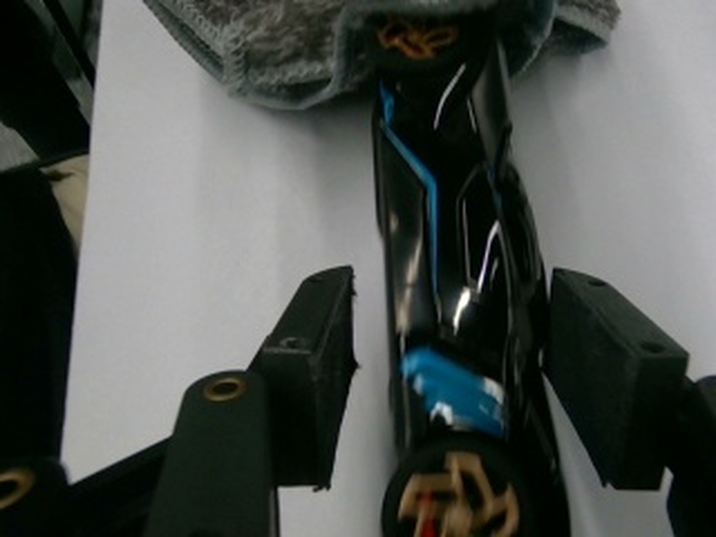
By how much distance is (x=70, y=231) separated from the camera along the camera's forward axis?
0.290 meters

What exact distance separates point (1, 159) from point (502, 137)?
1.267 meters

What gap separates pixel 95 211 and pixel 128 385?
63mm

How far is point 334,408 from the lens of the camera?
3.26 inches

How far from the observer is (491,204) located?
0.084 metres

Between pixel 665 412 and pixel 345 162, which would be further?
pixel 345 162

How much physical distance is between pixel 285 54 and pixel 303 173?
0.049m

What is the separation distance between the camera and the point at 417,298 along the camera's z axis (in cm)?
8.3

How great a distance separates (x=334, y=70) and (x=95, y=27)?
1322 millimetres

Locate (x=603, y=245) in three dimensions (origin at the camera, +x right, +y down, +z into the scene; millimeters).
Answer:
(76, -7, 144)

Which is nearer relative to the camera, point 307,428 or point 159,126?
point 307,428

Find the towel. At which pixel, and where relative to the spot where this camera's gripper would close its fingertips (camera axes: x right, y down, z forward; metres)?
[298,39], offset (-0.034, -0.064, 0.012)

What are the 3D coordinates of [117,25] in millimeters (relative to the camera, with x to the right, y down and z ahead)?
(-97, -99, 206)

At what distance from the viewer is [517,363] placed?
0.080 meters

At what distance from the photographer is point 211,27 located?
130 mm

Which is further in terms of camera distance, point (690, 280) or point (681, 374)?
point (690, 280)

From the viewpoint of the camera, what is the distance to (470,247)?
0.271 feet

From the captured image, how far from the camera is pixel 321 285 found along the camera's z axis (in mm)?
93
